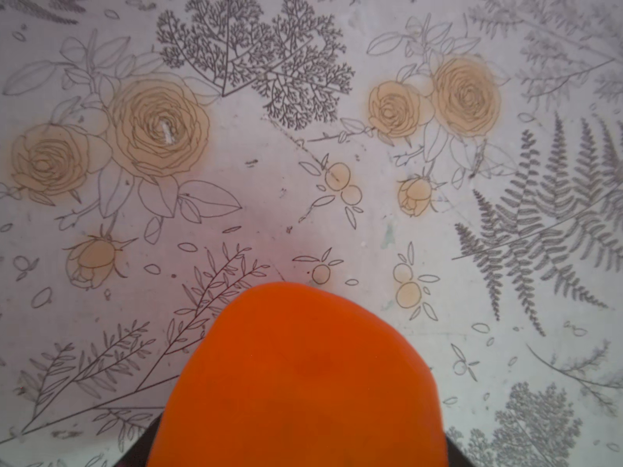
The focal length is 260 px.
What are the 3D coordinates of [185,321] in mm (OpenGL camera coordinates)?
(-50, -32, -100)

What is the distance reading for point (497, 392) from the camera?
0.127 meters

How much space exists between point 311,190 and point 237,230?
35mm

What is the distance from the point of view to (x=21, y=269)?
8.9cm

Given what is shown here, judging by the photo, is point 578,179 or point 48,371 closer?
point 48,371

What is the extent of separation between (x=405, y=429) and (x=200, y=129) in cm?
12.0

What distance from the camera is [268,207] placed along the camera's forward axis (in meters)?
0.110

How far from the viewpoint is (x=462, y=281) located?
0.127m

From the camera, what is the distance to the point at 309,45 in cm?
11.8

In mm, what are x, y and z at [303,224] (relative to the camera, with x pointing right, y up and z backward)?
(-4, 3, -112)

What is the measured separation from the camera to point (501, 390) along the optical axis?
0.128 meters

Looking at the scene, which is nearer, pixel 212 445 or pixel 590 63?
pixel 212 445

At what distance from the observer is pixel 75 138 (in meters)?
0.096

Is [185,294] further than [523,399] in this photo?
No

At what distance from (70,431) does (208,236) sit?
82mm

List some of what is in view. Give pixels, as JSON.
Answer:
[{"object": "round orange", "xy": [296, 384]}]

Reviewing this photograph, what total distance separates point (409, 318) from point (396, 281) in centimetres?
1.7

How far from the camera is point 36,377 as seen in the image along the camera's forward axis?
88mm
